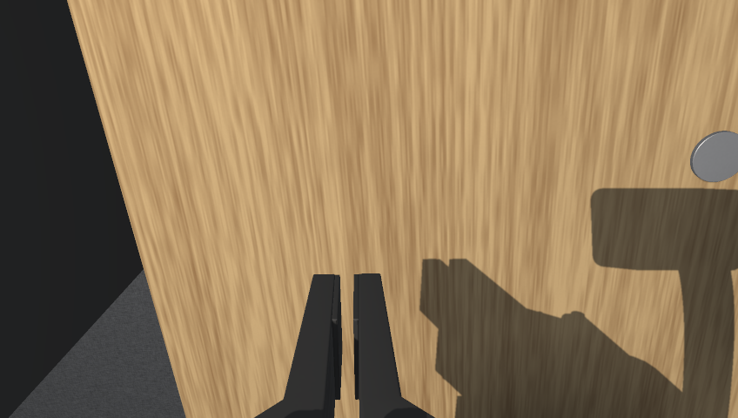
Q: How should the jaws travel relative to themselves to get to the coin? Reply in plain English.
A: About 5.1 inches to the right, 0.8 inches up and 2.4 inches forward.
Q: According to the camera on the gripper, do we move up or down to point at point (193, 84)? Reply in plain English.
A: Up, in the camera frame.
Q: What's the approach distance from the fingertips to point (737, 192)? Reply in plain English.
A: Roughly 2.4 inches.
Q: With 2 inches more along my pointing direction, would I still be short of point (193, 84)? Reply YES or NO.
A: YES.
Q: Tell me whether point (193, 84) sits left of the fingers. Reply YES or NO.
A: YES.
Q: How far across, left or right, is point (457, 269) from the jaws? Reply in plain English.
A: Something like 1.7 inches to the right.
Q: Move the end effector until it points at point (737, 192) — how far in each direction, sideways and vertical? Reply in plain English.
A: Move 5.6 inches to the right and 0.2 inches up.
